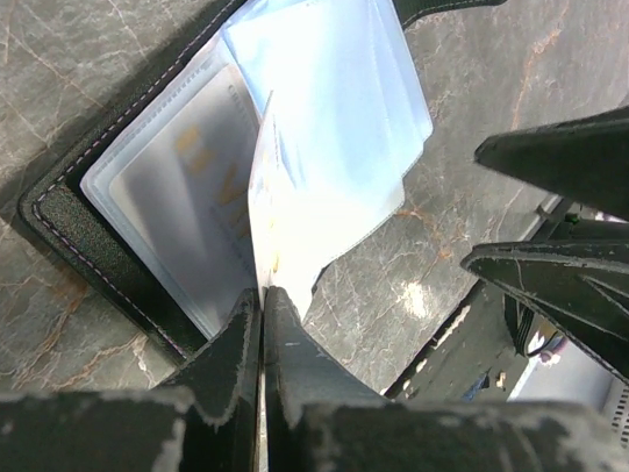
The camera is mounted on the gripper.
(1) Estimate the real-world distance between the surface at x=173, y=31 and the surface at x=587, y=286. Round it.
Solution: Roughly 6 inches
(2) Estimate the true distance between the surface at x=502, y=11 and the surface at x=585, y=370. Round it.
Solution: Roughly 18 inches
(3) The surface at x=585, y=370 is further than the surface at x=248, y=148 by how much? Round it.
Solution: Roughly 17 inches
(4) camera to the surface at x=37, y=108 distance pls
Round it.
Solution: Roughly 4 inches
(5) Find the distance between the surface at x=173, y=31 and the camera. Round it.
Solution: Roughly 5 inches
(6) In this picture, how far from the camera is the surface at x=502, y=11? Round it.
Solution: Roughly 12 inches
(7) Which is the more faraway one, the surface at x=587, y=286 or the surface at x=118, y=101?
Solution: The surface at x=587, y=286
